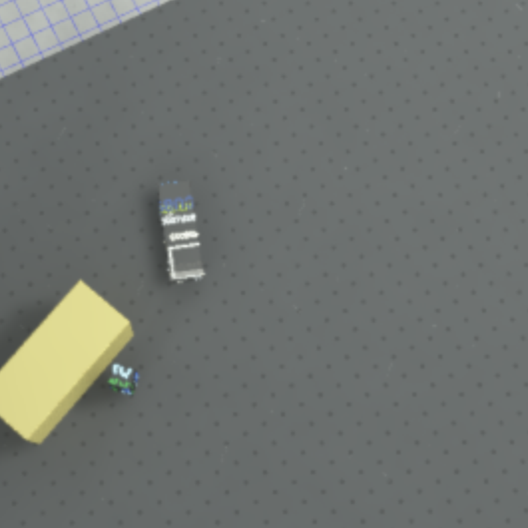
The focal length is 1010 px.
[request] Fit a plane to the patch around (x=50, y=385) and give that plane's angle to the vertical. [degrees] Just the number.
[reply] 90
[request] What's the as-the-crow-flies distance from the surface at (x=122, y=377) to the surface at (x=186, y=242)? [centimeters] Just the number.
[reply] 13
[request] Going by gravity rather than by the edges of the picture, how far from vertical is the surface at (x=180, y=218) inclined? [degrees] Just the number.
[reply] 90
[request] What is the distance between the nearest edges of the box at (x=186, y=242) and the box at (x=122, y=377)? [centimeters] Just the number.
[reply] 8
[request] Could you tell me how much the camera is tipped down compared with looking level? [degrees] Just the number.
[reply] 77
